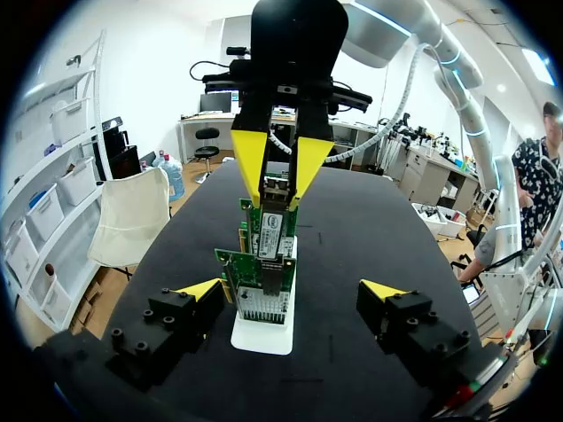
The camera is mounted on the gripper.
The real-world distance between the spot at (141, 208) and the spot at (362, 360) is approximately 122 centimetres.
The real-world distance between the spot at (332, 242) and the spot at (178, 122) is approximately 287 centimetres.
The real-world distance between the spot at (174, 119) and the spot at (449, 214) is approximately 388 centimetres.
The spot at (362, 360) is at a depth of 17 centimetres.
Looking at the spot at (141, 208) and the spot at (370, 211), the camera sits closer to the spot at (370, 211).
